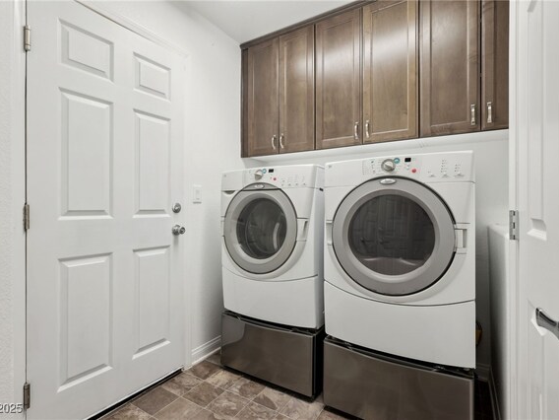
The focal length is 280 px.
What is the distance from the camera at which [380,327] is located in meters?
1.35

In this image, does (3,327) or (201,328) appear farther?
(201,328)

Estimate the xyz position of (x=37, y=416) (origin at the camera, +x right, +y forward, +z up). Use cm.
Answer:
(-107, 125, -92)

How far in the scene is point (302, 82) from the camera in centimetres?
210

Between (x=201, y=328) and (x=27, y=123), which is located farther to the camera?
(x=201, y=328)

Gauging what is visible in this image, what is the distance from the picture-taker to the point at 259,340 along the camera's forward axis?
172 centimetres

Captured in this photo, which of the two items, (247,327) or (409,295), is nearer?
(409,295)

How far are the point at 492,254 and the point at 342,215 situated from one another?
89cm

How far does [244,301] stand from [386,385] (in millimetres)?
901

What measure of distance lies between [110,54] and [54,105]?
1.40 ft

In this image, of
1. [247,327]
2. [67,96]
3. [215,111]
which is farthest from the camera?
[215,111]

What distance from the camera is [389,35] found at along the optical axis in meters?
1.77

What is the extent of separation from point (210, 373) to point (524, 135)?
203cm

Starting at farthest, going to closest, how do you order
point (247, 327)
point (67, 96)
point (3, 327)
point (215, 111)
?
point (215, 111), point (247, 327), point (67, 96), point (3, 327)

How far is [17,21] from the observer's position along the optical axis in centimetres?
118

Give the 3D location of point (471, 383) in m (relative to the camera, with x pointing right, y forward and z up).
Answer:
(0.81, 1.17, -0.72)

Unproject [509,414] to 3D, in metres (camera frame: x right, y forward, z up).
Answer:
(0.81, 0.98, -0.72)

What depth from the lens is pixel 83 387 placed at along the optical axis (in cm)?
140

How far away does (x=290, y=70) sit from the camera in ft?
7.06

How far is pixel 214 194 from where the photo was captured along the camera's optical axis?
2162 millimetres

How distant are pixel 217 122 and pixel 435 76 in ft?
4.94

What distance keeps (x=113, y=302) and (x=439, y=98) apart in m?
2.15

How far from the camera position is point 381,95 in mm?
1796
